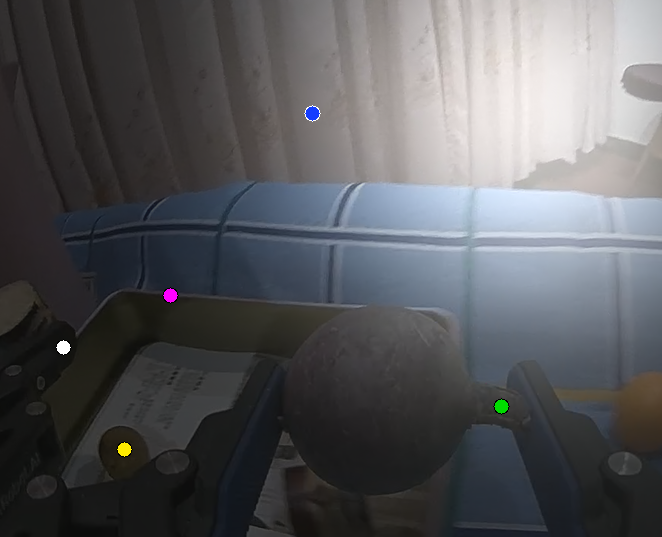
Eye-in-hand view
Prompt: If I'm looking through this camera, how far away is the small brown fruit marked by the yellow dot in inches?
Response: 8 inches

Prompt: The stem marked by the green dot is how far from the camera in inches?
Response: 4 inches

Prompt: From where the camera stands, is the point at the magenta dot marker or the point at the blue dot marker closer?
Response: the point at the magenta dot marker

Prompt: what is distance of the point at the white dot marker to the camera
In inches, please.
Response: 7 inches

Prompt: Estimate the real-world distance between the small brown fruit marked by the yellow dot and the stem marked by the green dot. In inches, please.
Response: 7 inches

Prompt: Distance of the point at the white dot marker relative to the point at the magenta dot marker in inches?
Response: 3 inches

